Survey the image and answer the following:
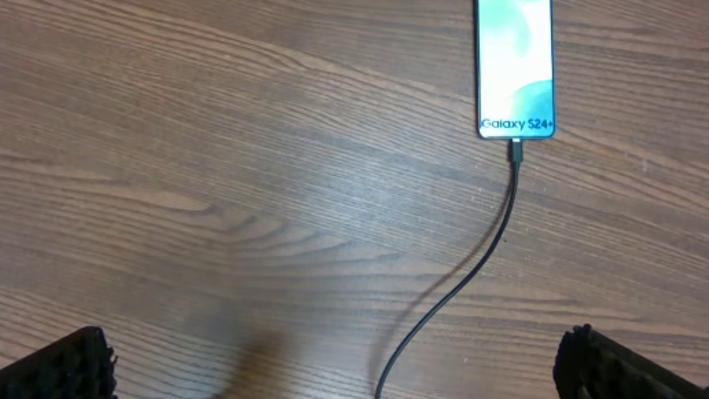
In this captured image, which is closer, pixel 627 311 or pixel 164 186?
pixel 164 186

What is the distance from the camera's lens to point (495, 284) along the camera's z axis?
43.6 centimetres

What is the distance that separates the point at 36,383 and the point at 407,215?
0.371 meters

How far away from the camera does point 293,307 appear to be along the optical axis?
412 mm

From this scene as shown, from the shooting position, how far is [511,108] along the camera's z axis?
0.435 metres

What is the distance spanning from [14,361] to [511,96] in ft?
1.705

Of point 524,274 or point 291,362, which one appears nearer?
point 291,362

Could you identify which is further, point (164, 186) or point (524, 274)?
point (524, 274)

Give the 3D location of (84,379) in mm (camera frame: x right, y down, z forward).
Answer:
(-54, 36, 85)

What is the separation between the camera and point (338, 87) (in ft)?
1.390

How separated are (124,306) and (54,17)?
276mm

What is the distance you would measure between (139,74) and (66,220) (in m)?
0.150

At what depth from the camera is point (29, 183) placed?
38.7 centimetres

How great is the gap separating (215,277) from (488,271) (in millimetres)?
258

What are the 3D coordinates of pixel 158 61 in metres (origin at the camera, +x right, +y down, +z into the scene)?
(-0.183, -0.129, 0.405)

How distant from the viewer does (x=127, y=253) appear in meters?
0.395

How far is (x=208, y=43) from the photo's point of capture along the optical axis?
411 mm

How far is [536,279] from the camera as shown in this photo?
0.441 m

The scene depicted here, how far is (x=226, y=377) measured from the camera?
0.402 meters

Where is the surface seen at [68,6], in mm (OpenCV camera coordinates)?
(-268, -181, 396)

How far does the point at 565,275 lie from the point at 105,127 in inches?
18.06
